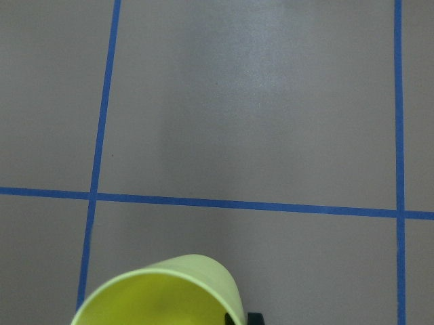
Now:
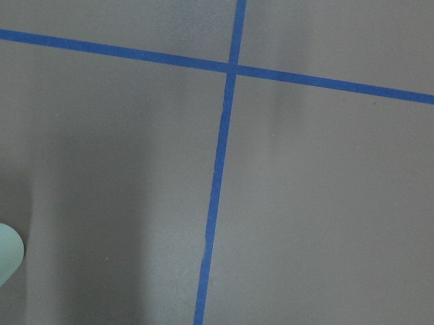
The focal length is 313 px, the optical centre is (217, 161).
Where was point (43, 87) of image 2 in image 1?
[252, 241]
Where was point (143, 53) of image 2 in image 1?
[326, 208]
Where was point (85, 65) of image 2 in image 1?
[283, 221]
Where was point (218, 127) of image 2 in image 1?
[396, 264]
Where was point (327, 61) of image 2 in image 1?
out of view
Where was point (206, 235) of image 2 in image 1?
out of view
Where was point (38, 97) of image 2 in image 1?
[249, 250]
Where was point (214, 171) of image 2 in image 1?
[398, 303]
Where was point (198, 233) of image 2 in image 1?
out of view
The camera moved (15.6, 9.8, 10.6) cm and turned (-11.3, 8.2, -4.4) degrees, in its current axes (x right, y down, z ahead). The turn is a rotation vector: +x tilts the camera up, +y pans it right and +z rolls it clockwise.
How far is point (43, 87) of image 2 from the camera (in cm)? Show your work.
Match in image 1: (252, 241)
Lens distortion: small
Without the rotation = (252, 241) rotated by (11.3, -8.2, 4.4) degrees = (203, 178)
Shift in x = 203 - 43 = 160 px
Pixels from centre = 203 - 217 = -14 px
Depth = (focal length * move right - pixels from centre * move ahead) / shift = (313 * 15.6 - (-14) * 10.6) / 160 = (4882.8 - (-148.4)) / 160 = 5031.2 / 160 = 31.4 cm
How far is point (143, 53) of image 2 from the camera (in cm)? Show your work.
Match in image 1: (326, 208)
Lens distortion: small
Without the rotation = (326, 208) rotated by (11.3, -8.2, 4.4) degrees = (275, 151)
Shift in x = 275 - 143 = 132 px
Pixels from centre = 275 - 217 = 58 px
Depth = (focal length * move right - pixels from centre * move ahead) / shift = (313 * 15.6 - 58 * 10.6) / 132 = (4882.8 - 614.8) / 132 = 4268 / 132 = 32.3 cm
